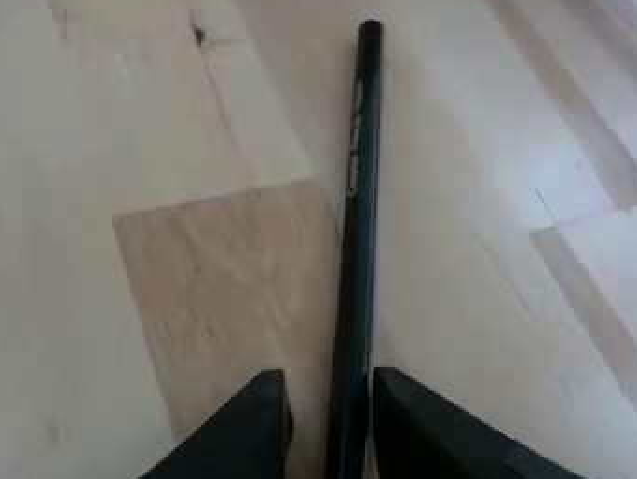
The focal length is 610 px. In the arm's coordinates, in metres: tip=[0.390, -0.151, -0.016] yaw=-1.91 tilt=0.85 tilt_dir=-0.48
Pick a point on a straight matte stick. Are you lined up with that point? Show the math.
Straight matte stick: at (354, 314)
Where the gripper would land if it went straight down: (322, 395)
Offset right in the image ~ 0.002 m
Offset up in the image ~ 0.009 m
Image right, in the arm's axes = (cos(yaw), sin(yaw)) = (cos(-1.91), sin(-1.91)) = (-0.333, -0.943)
Image up, in the arm's axes = (-sin(yaw), cos(yaw)) = (0.943, -0.333)
Move = offset right * image right + offset up * image up = 0.002 * (-0.333, -0.943) + 0.009 * (0.943, -0.333) = (0.008, -0.005) m
Goal = tip + move = (0.390, -0.151) + (0.008, -0.005) = (0.398, -0.156) m
Length of the move = sqrt(0.008**2 + (-0.005)**2) = 0.009 m
Lined up (within 0.02 m)? 0.009 < 0.02, so yes
